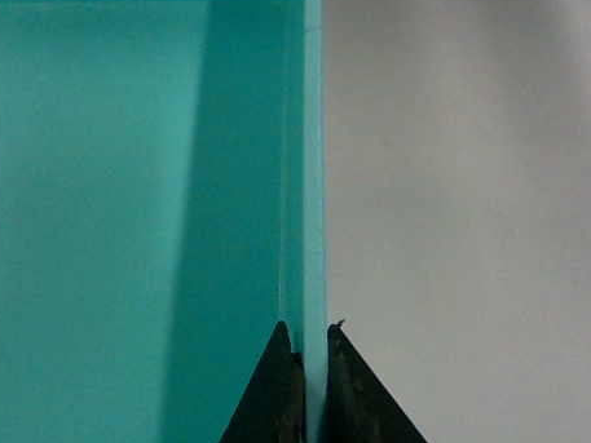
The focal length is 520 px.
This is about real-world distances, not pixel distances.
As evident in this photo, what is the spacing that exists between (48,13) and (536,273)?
287 mm

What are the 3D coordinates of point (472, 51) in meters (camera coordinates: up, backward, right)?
(0.127, -0.394, 0.131)

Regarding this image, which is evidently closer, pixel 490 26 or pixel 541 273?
pixel 541 273

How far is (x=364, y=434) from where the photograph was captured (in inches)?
2.80

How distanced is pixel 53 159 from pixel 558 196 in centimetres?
28.8

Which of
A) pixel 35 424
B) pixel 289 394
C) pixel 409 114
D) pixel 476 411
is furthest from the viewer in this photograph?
pixel 409 114

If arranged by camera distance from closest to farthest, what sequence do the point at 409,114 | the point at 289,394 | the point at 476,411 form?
1. the point at 289,394
2. the point at 476,411
3. the point at 409,114

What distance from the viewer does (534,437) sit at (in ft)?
0.840

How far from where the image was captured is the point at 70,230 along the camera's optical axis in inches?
7.76

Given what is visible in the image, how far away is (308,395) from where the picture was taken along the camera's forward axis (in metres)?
0.081

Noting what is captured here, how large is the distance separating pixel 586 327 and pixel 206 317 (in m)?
0.213

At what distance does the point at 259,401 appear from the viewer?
76mm

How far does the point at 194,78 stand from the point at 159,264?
0.083 m

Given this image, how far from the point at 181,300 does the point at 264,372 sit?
113mm

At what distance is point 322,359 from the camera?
0.085 m

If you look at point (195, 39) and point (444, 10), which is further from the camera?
point (444, 10)

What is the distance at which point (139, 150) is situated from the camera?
20.9 centimetres

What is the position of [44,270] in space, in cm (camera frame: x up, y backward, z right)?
(-1.9, -19.2, -9.6)

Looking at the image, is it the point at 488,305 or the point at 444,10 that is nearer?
the point at 488,305

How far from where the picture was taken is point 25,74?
22.0 cm

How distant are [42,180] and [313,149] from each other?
0.147 meters

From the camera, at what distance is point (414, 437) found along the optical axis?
72 millimetres

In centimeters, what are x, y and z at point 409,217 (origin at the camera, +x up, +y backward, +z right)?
(0.3, -31.6, 6.8)
